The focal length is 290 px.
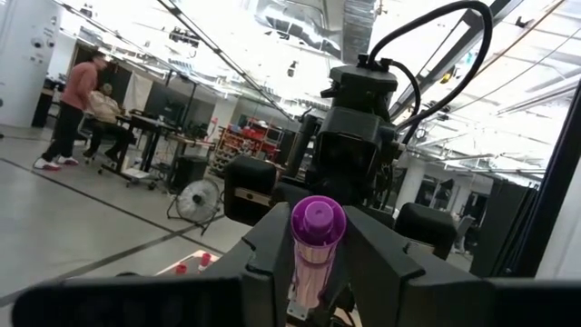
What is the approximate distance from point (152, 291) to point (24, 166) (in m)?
4.665

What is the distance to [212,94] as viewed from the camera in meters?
5.442

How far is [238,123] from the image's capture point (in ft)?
17.727

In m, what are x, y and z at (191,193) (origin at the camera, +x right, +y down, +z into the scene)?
(-1.188, 0.322, 3.422)

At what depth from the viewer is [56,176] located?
3513mm

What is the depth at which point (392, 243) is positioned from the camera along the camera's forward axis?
0.245ft

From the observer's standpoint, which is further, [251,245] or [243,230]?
[243,230]

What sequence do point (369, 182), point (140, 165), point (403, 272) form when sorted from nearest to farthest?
point (403, 272) < point (369, 182) < point (140, 165)

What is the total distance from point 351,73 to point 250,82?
5260 mm

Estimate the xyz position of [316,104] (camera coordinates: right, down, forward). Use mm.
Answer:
(407, -1074, 5157)

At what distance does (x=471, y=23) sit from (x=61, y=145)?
471.9cm

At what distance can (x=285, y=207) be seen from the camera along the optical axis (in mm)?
103

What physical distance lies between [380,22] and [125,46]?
4.686 metres

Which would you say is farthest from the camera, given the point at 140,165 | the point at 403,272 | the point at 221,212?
the point at 140,165

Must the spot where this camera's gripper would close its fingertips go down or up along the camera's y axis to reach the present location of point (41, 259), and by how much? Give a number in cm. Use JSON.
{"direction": "down", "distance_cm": 60.9}

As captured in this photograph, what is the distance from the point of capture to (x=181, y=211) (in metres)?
3.374

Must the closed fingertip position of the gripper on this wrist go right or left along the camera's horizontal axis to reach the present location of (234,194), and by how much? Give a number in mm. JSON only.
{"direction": "left", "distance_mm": 60}

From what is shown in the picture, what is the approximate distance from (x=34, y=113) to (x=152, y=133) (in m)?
2.390

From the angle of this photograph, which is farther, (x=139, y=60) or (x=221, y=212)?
(x=139, y=60)

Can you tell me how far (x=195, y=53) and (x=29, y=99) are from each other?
2.815m

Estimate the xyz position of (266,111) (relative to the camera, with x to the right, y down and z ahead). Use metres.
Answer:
(-0.485, -1.001, 5.360)

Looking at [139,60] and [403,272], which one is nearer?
[403,272]

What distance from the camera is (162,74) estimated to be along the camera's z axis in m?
5.280

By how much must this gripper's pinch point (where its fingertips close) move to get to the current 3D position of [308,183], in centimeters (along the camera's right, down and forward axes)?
(0.3, -0.5, 14.0)

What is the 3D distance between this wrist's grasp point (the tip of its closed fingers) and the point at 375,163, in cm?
13.5

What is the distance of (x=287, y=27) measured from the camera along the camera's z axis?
3.683 metres

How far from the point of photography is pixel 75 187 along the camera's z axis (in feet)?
11.096
